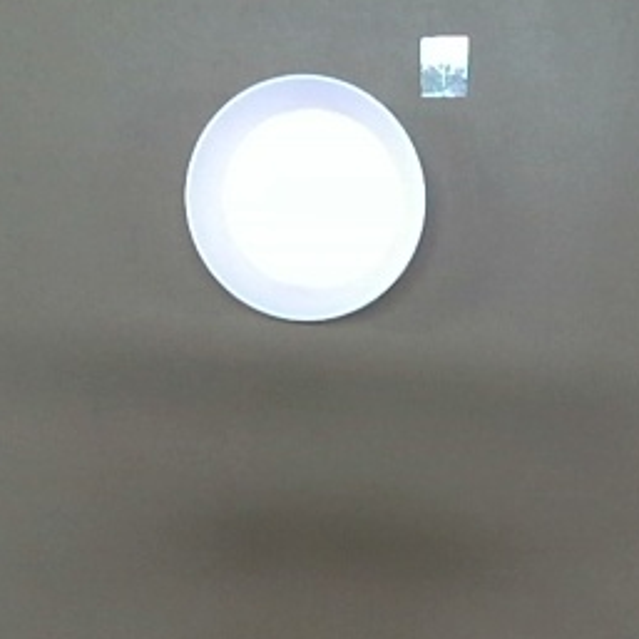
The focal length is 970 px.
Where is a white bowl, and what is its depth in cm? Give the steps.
Pixel: (302, 185)
Edges: (305, 75), (305, 319)
Span in pixels = 319 - 75 = 244 px
True span ~ 12.6 cm
Depth = focal length * true span / span in pixels = 970 * 12.6 / 244 = 50.1 cm
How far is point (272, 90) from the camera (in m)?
0.498
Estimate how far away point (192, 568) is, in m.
0.574
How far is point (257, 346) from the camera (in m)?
0.539
